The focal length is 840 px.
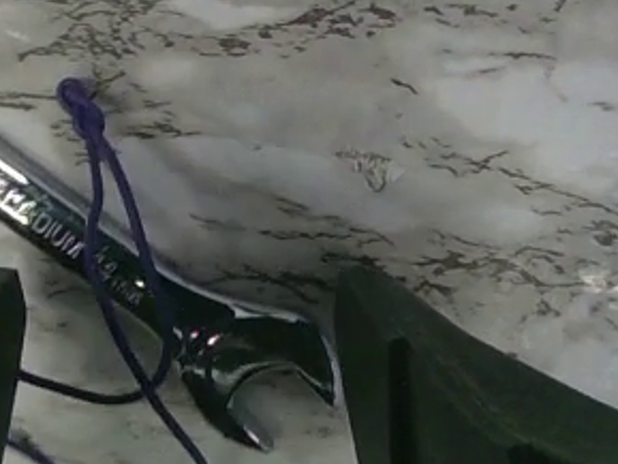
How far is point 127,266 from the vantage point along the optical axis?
0.505 ft

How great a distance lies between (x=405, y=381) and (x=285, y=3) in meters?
0.068

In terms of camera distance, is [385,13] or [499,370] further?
[385,13]

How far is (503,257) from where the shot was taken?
155mm

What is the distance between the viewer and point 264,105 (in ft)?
0.482

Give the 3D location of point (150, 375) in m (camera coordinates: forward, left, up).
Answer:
(0.164, 0.031, -0.028)

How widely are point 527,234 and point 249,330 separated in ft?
0.172

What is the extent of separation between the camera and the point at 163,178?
151 millimetres

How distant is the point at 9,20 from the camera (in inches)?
5.62

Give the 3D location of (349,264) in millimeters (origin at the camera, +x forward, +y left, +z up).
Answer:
(156, -7, -6)

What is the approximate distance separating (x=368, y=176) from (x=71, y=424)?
7.8 cm

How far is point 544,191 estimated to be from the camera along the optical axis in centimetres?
15.1

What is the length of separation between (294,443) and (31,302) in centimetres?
5.8

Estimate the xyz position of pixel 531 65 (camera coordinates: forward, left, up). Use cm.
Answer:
(14.4, -3.7, 2.8)

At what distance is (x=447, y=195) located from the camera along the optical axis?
15.1 centimetres

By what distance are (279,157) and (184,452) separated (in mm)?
64

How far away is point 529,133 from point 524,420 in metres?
0.074

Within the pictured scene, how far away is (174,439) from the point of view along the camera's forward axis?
16.8 cm

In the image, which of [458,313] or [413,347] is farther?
[458,313]

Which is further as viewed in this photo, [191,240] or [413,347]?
[191,240]

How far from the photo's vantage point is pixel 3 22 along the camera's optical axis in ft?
0.469
